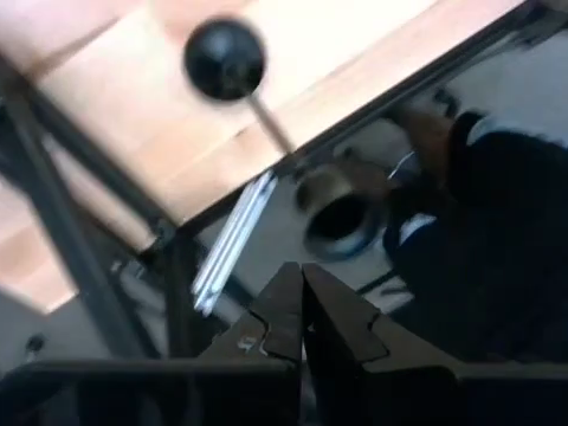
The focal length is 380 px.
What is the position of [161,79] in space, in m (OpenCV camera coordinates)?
(-0.106, -0.115, 0.326)

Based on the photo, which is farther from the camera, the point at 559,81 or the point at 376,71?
the point at 559,81

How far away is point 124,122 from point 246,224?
0.148 metres

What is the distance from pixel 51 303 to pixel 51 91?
0.269 meters

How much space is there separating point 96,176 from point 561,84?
1676 mm

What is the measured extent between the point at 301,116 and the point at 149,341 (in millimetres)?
263

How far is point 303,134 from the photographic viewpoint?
411 millimetres

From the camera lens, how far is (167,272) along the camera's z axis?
32.5 cm

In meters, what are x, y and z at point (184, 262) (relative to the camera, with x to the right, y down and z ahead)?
(-0.091, 0.045, 0.343)

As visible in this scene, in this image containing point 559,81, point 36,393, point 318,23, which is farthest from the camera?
point 559,81

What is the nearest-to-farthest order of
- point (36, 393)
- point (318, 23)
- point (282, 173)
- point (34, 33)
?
point (36, 393) < point (34, 33) < point (318, 23) < point (282, 173)

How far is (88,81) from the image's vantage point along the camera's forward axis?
30.7 centimetres

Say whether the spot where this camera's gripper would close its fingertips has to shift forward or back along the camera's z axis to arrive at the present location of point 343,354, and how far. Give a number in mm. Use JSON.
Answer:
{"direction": "back", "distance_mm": 48}

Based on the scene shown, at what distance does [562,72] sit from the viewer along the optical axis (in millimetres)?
1416

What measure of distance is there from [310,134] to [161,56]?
0.558 ft

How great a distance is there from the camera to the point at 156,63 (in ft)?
1.038

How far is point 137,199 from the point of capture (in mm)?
371

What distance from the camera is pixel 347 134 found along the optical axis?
1.414 ft

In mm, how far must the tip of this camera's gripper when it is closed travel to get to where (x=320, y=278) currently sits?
20

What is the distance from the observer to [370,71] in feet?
1.275

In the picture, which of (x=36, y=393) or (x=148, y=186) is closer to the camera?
(x=36, y=393)

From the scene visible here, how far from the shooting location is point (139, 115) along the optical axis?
33.9 cm

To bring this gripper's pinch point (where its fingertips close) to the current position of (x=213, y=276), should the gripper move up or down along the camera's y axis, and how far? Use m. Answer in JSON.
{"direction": "down", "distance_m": 0.036}

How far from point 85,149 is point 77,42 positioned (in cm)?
8.7

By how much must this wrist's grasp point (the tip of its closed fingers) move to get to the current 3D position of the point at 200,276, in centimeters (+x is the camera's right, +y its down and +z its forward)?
(-7.9, 3.7, 23.1)

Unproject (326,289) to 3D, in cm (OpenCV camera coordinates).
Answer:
(0.9, 1.7, 8.4)

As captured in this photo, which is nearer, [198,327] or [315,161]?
[198,327]
